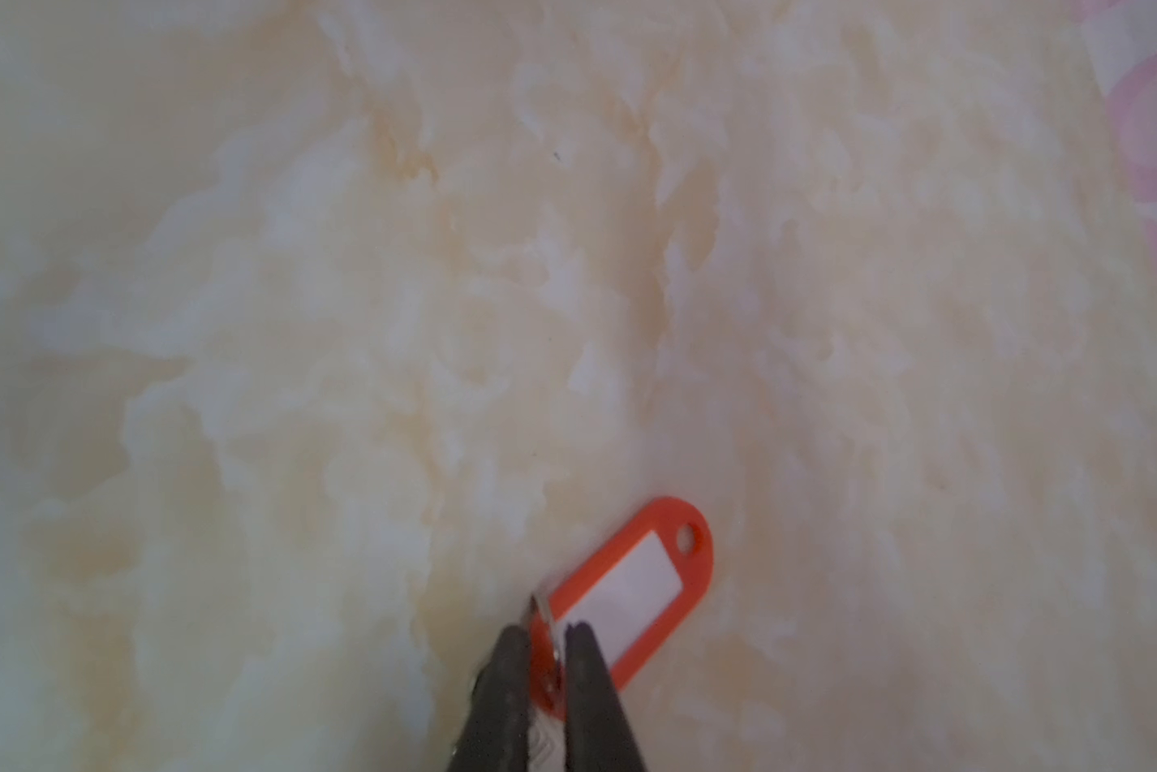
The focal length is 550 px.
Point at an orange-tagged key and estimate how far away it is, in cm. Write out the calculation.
Pixel: (639, 588)
Edges: (582, 565), (654, 650)
Apparent span = sqrt((654 - 582)^2 + (650 - 565)^2) = 111 px
True span ≈ 2.2 cm
Depth = focal length * true span / apparent span = 550 * 2.2 / 111 = 10.9 cm
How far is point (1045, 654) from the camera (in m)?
0.16
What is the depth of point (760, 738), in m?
0.12
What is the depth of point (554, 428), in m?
0.11
